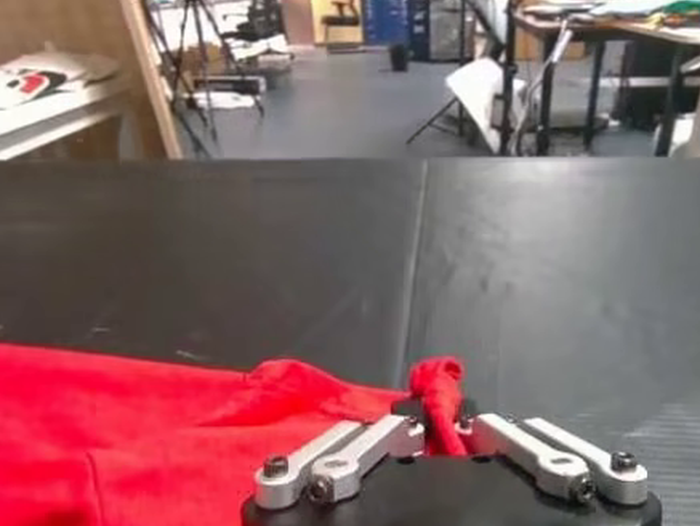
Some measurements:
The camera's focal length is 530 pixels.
Relative to the camera, the point at 191,108 sits at a depth of 413 centimetres.
Relative to the camera, the point at 490,170 is deeper than the point at 494,246 by 12 centimetres.
Of the two, the point at 156,416 and the point at 164,485, the farther is the point at 156,416.
The distance from the camera to the point at 588,214 comes out to 38 centimetres.
